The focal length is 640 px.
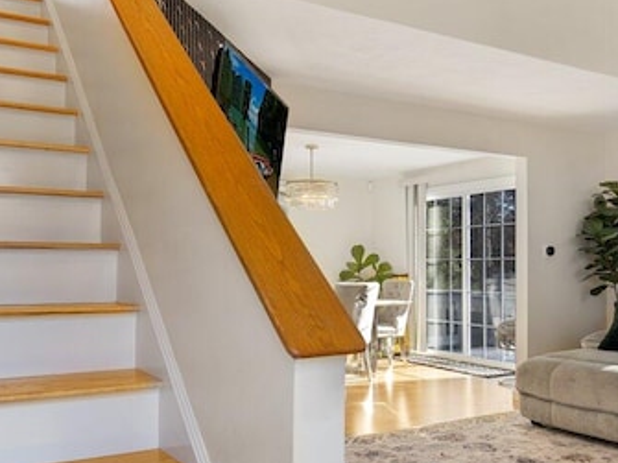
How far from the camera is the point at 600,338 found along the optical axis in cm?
501

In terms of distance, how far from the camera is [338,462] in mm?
1247

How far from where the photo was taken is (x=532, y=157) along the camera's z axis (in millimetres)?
5821

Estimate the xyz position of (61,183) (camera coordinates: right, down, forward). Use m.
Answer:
(-0.99, -0.19, 2.57)

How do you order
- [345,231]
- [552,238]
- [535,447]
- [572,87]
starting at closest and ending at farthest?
[535,447] < [572,87] < [552,238] < [345,231]

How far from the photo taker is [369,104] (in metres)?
5.02

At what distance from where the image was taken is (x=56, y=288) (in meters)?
2.12

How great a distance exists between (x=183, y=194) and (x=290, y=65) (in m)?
2.74

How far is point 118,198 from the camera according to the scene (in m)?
2.29

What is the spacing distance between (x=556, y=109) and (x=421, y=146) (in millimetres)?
1170

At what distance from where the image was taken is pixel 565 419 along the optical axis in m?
4.20

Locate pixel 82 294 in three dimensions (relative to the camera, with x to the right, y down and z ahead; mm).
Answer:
(-768, 215, 2157)

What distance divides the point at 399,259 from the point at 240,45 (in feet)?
17.6

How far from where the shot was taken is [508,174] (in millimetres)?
7142

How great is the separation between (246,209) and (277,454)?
1.77 ft

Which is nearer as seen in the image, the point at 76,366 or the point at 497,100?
the point at 76,366

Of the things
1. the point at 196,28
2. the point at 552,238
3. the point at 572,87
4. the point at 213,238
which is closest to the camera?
the point at 213,238

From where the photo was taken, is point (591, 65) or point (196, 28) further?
point (591, 65)

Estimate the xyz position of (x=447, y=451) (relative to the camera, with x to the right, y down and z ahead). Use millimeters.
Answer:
(845, 1343, 3835)

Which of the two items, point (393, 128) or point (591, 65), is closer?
point (591, 65)

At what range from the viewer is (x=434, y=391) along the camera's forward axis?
18.8 feet

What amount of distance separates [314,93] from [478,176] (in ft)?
11.3

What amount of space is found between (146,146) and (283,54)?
222 centimetres
